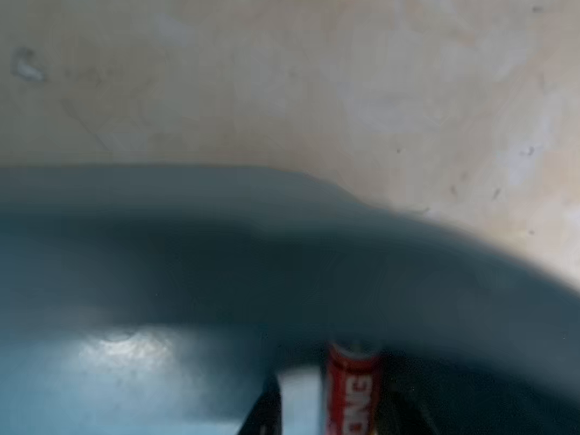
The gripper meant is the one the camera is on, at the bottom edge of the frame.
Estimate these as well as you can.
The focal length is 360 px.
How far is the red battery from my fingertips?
0.9cm
